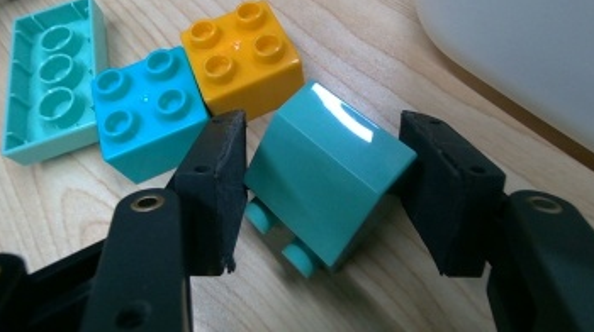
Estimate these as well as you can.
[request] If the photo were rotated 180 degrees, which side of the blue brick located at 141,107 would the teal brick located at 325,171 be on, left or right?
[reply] left
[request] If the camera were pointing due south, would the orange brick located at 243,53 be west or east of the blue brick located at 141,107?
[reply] west
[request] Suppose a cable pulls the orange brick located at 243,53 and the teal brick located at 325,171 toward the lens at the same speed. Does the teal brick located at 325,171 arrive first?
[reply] yes
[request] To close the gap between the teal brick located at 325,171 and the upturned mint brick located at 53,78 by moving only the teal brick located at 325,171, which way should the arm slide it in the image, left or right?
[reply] left
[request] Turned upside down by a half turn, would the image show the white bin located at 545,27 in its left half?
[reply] yes
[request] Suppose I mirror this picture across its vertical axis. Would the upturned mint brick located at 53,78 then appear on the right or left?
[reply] right
